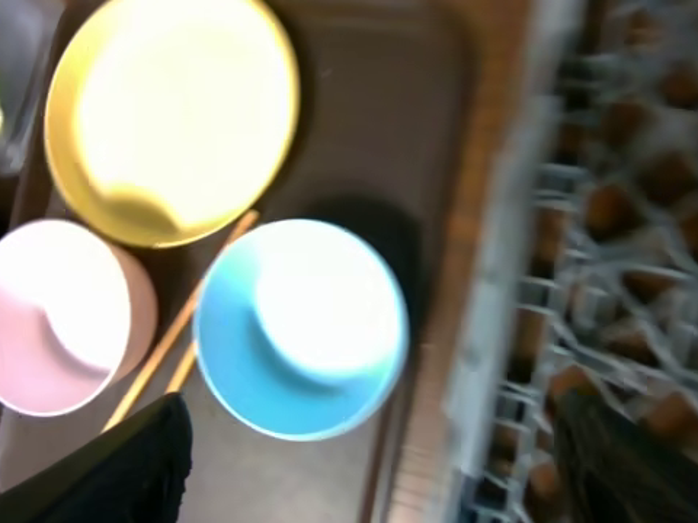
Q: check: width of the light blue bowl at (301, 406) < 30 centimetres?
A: yes
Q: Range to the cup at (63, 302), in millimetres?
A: 327 millimetres
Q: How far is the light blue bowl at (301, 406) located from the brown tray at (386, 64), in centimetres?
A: 22.0 centimetres
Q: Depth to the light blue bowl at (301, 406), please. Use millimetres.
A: 281 millimetres
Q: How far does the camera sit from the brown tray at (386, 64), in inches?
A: 11.9 inches
